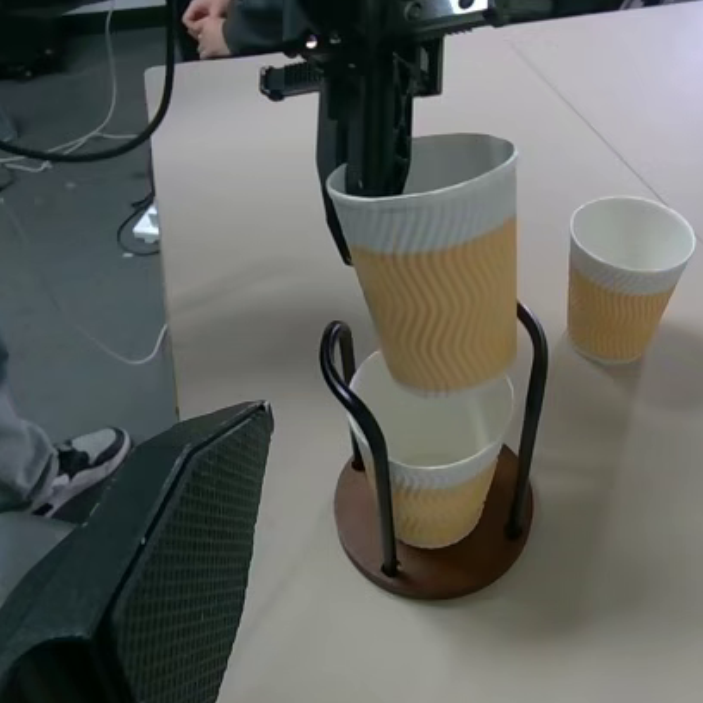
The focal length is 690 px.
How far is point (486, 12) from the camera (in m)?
0.224
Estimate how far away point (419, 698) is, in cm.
29.8
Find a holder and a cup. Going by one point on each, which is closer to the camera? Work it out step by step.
Holder: pixel (407, 571), depth ≈ 33.1 cm
Cup: pixel (633, 247), depth ≈ 42.9 cm
Depths: 33.1 < 42.9
Closer to the camera: holder
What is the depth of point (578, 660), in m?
0.310
